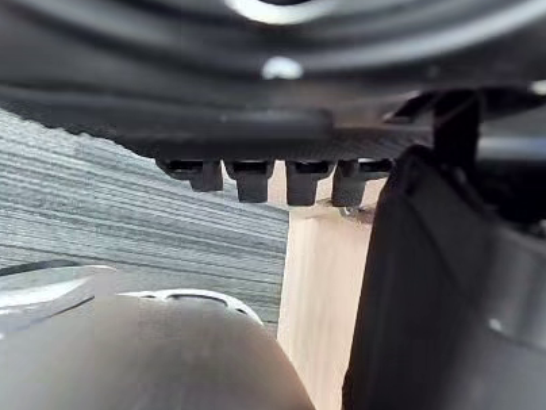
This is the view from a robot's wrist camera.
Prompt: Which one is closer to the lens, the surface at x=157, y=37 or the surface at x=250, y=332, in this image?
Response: The surface at x=157, y=37.

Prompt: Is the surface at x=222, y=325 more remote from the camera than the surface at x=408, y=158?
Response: Yep.

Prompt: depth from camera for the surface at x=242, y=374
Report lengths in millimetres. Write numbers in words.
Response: Sixty-five millimetres.

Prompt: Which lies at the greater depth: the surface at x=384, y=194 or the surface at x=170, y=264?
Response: The surface at x=170, y=264.

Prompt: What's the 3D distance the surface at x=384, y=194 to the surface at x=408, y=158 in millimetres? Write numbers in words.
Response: Nine millimetres.

